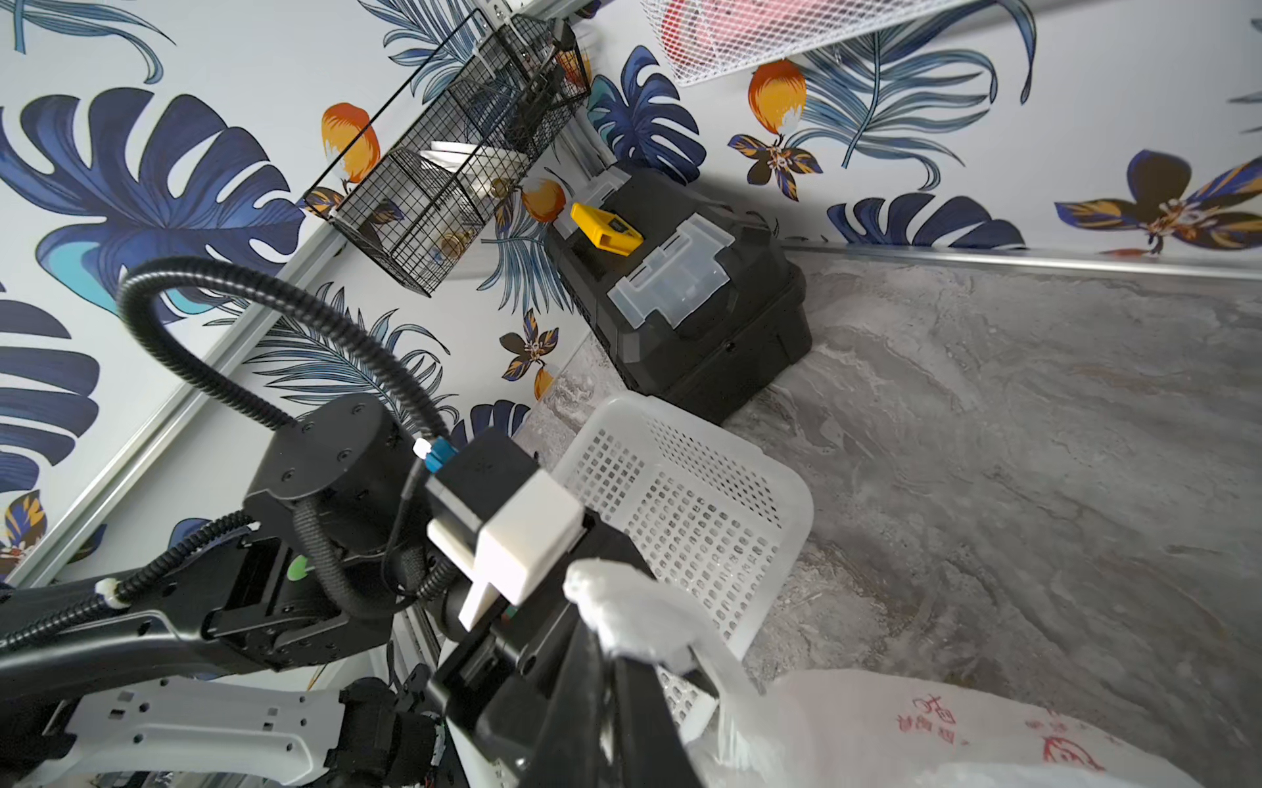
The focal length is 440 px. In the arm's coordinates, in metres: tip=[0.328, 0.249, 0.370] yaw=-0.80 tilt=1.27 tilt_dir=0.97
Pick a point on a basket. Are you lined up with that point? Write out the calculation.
Basket: pixel (712, 510)
Spot straight below the gripper: (873, 772)
Error right in the image ≈ -0.087 m
Error up in the image ≈ 0.212 m
Image right, in the arm's axes = (cos(yaw), sin(yaw)) = (cos(-0.80), sin(-0.80)) = (0.697, -0.717)
Image up, in the arm's axes = (-sin(yaw), cos(yaw)) = (0.717, 0.697)
Move = error right × image right + error up × image up = -0.087 × (0.697, -0.717) + 0.212 × (0.717, 0.697) = (0.091, 0.210) m
Target = tip + move = (0.328, 0.249) + (0.091, 0.210) = (0.419, 0.459) m
Distance to move = √(0.091² + 0.210²) = 0.229 m
Lined up (within 0.02 m)? 0.229 ≥ 0.02, so no
